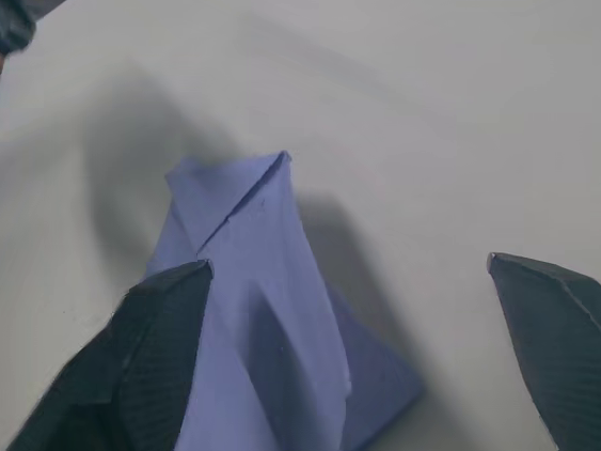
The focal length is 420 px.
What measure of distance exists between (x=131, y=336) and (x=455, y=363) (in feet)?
0.235

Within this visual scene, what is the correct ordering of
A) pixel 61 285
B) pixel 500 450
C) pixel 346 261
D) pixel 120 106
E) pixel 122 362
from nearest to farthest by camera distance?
pixel 122 362 → pixel 500 450 → pixel 346 261 → pixel 61 285 → pixel 120 106

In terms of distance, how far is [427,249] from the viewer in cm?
11.9

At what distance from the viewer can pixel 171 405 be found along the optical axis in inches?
2.85

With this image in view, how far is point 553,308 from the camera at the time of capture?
0.238ft

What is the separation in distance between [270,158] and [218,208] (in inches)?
1.05

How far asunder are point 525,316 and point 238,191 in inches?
4.07

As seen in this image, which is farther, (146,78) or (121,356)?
(146,78)

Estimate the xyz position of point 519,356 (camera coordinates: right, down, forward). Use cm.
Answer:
(4.6, 2.8, 8.6)

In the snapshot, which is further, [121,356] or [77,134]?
[77,134]

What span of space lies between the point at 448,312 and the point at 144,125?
7.54 inches

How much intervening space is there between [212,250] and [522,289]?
0.097m

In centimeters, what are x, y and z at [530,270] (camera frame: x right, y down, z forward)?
(4.5, 0.9, 8.0)

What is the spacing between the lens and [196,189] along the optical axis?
168mm

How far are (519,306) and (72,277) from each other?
0.558 feet

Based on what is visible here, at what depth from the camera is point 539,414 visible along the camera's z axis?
77 millimetres

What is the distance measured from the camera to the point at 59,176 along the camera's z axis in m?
0.236

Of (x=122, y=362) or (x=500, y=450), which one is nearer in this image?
(x=122, y=362)

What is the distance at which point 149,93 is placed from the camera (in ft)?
0.819

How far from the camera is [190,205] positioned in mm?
165

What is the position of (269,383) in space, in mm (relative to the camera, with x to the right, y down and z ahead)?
(-8, 42, 111)

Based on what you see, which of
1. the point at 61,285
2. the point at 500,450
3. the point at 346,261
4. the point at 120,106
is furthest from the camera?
the point at 120,106

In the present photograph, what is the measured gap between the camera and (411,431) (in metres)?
0.093
